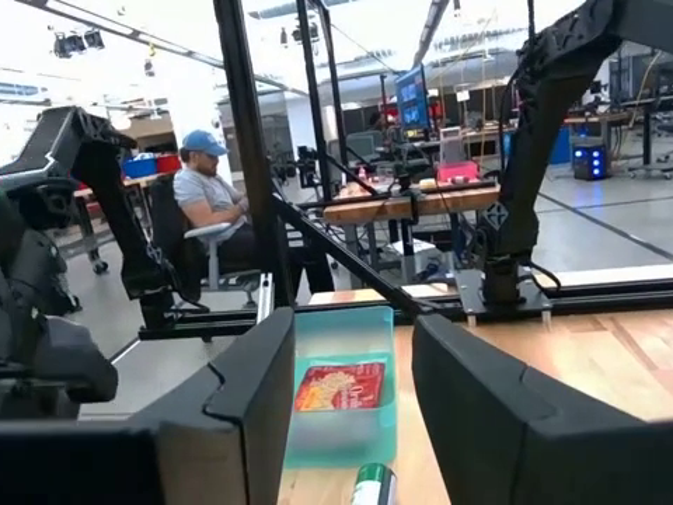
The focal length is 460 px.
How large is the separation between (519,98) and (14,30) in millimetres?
5331

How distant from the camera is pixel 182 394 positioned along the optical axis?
0.065m

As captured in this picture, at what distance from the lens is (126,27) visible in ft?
14.488

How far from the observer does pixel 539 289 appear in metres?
0.735

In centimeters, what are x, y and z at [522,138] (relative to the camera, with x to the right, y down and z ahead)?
(23.8, -14.7, 59.4)

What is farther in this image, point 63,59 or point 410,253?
point 63,59

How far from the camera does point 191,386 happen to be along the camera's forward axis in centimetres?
6.7

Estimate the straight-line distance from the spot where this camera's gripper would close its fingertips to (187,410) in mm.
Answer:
56

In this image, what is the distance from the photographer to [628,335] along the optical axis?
61.9cm

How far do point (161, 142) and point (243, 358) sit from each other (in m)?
5.478

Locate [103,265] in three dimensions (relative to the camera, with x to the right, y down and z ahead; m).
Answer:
(-2.637, 0.150, 4.994)

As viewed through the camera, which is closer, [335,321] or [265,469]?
[265,469]

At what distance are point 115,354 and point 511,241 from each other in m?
2.794

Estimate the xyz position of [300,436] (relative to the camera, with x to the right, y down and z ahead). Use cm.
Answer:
(-3.6, 18.1, 44.5)

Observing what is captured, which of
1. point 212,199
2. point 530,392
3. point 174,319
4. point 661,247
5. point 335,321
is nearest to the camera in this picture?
point 530,392

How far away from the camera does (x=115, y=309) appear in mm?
3691

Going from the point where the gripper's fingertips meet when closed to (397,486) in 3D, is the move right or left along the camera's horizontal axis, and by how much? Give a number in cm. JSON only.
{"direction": "right", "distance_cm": 5.0}

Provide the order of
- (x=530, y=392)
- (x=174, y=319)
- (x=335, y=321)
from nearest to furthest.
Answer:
(x=530, y=392) → (x=335, y=321) → (x=174, y=319)

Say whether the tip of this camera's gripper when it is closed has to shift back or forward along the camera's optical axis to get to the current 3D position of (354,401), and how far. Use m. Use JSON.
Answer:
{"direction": "forward", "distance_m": 0.416}

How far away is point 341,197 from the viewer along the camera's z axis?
2206 millimetres

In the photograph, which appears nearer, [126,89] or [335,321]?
[335,321]

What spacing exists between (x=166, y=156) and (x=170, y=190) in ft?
8.488

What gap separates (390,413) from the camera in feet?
1.445

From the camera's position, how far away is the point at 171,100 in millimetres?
4868

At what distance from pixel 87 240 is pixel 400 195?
4134 millimetres

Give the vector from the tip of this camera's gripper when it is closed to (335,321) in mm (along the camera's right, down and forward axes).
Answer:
(-7, 87, 579)

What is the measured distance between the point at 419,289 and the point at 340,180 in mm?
1766
